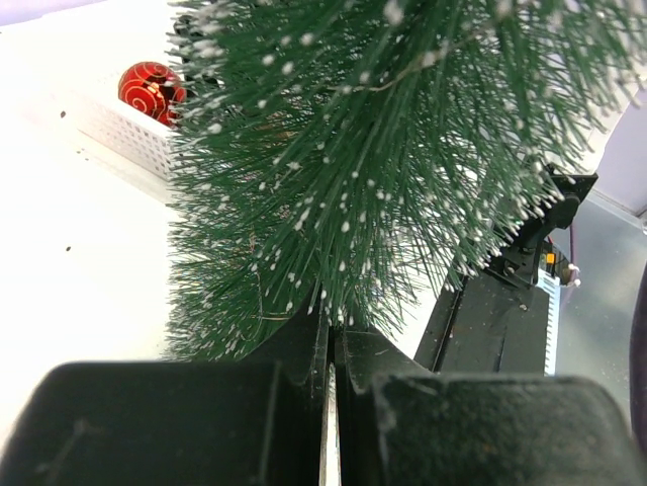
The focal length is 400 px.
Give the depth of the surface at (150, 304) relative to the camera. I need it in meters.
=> I'd say 0.359 meters.
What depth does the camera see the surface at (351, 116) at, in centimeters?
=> Somewhere near 8.1 centimeters.
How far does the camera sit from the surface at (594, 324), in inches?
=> It's roughly 21.0 inches from the lens.
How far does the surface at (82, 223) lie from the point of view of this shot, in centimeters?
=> Close to 39.1 centimeters.
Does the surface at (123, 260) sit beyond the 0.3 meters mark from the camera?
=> Yes.
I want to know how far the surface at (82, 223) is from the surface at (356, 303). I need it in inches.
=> Somewhere around 15.0 inches.
